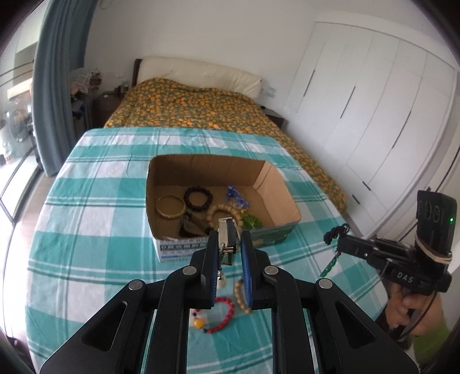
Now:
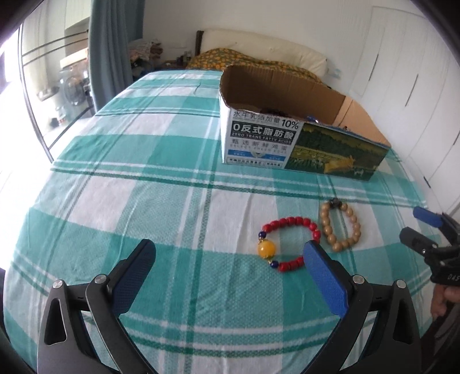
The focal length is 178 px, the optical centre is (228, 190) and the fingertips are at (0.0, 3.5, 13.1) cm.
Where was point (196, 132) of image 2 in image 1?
[134, 230]
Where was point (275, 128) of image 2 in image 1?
[192, 243]
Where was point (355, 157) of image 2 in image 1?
[264, 238]
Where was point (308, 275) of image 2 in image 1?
[228, 331]
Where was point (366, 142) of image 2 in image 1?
[272, 230]
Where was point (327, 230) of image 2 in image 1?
[239, 301]
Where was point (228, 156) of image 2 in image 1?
[162, 259]
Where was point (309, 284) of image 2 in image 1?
[230, 337]
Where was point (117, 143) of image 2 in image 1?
[76, 246]
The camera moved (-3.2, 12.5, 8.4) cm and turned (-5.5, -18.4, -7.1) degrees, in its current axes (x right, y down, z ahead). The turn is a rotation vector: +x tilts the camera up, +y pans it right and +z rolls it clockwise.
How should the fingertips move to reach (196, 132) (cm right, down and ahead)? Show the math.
Same point in image 1: (134, 230)
Lens distortion: too large to triangulate
Depth by eye ≈ 27.6 cm
Right of the camera ≈ -5.2 cm
Down from the camera ≈ -9.5 cm
From the fingertips = (right, down, depth) - fingertips = (-5.2, -9.5, 27.6) - (0.0, 3.5, 13.1) = (-5.2, -13.0, 14.5) cm
Between the fingers? no
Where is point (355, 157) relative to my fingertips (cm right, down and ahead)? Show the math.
Same point in image 1: (264, 238)
Lens distortion: too large to triangulate
Depth by eye ≈ 21.5 cm
Right of the camera ≈ 19.2 cm
Down from the camera ≈ -5.0 cm
From the fingertips = (right, down, depth) - fingertips = (19.2, -5.0, 21.5) - (0.0, 3.5, 13.1) = (19.2, -8.5, 8.4) cm
Between the fingers? no
